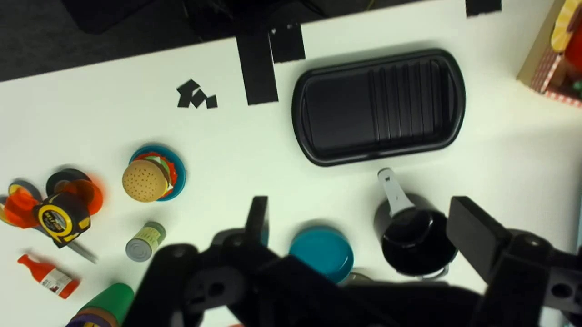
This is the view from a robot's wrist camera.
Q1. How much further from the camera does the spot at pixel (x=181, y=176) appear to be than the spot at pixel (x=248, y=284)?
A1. 0.454m

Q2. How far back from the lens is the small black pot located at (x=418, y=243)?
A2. 0.576m

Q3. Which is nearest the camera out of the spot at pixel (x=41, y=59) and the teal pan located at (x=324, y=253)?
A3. the teal pan located at (x=324, y=253)

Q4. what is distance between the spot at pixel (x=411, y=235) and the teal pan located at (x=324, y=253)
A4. 0.155m

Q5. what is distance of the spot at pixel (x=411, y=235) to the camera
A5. 0.579m

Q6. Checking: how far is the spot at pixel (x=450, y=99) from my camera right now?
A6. 0.506m

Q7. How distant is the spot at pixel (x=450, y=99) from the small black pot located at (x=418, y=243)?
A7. 0.246m

